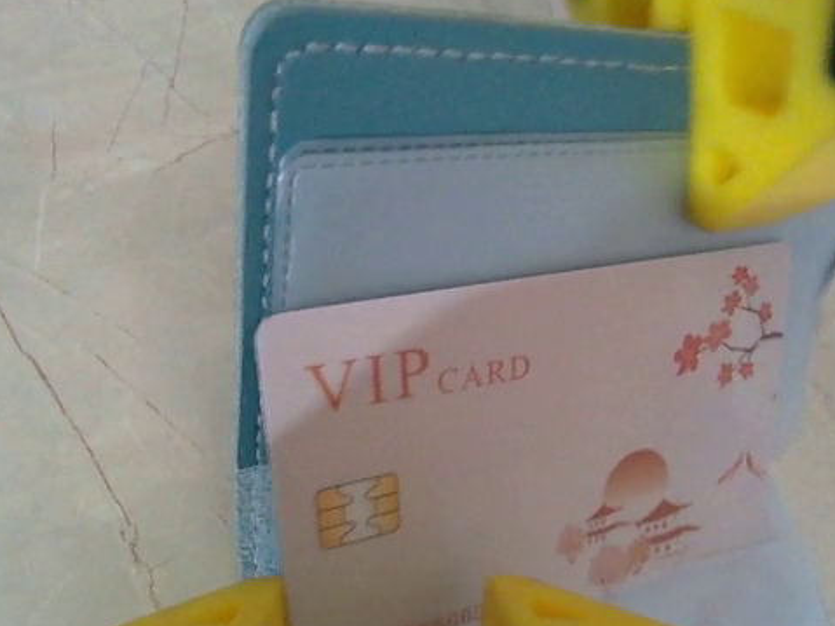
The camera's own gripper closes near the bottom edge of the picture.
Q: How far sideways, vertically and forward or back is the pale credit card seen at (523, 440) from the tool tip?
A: 2 cm right, 2 cm up, 2 cm forward
